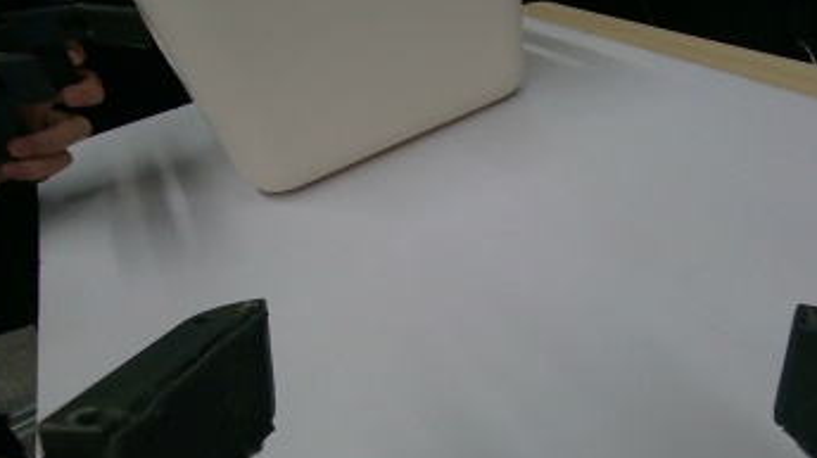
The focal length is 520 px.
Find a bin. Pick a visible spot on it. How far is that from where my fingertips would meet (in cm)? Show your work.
Where the fingertips would meet: at (512, 307), depth ≈ 11.2 cm
Bin: at (350, 74), depth ≈ 33.9 cm
Forward = object depth − fingertip depth = 33.9 − 11.2 = 22.7 cm
Right of the fingertips ≈ -8.9 cm
Down from the fingertips ≈ -14.0 cm
Distance = √(forward² + right² + down²) = √(22.7² + (-8.9)² + (-14.0)²) = 28.1 cm
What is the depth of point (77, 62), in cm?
36.3
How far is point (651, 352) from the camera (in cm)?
22.1
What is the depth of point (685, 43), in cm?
49.5
